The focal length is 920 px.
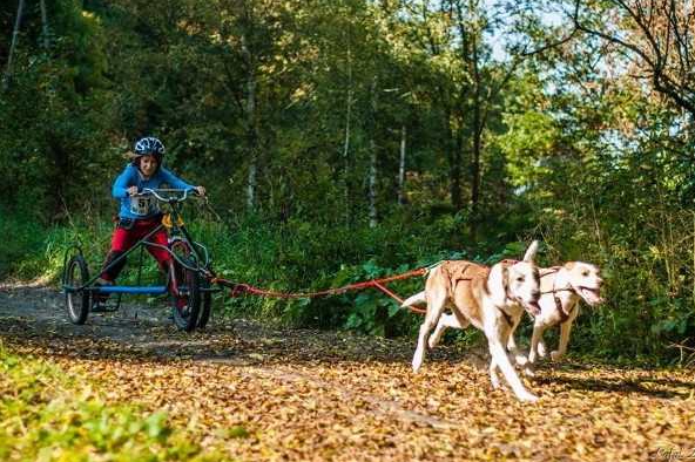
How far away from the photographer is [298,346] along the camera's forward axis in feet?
31.6

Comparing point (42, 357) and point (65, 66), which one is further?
point (65, 66)

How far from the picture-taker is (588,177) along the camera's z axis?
32.7 feet

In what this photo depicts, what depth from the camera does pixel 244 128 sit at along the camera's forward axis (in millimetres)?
35496

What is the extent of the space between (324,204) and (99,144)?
11.8m

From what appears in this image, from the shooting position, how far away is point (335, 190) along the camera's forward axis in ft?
43.8

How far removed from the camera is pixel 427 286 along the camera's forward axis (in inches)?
301

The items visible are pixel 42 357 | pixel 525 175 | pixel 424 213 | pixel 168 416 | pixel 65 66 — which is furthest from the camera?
pixel 525 175

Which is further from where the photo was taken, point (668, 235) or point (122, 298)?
point (122, 298)

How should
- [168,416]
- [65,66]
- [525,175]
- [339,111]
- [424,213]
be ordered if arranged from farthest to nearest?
1. [525,175]
2. [339,111]
3. [65,66]
4. [424,213]
5. [168,416]

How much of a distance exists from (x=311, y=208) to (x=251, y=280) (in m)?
1.40

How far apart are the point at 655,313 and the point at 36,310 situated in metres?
8.15

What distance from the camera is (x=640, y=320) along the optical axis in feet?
29.3

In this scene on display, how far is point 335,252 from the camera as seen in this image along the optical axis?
12.4m

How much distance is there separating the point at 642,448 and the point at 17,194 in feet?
69.3

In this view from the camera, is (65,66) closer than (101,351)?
No

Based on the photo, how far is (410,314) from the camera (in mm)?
10684

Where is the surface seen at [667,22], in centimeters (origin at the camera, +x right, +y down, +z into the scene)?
(329, -214, 943)

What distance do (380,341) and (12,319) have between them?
4.49m

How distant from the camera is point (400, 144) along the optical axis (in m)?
38.9

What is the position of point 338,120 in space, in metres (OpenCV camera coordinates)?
(-0.32, -4.09, 33.90)

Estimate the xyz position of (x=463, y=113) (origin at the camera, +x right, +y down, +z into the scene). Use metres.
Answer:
(4.31, -4.40, 34.26)

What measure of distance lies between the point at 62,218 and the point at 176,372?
1538cm
